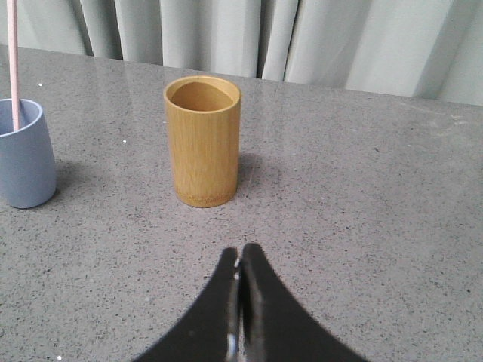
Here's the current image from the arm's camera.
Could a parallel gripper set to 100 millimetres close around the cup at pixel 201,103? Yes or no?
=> yes
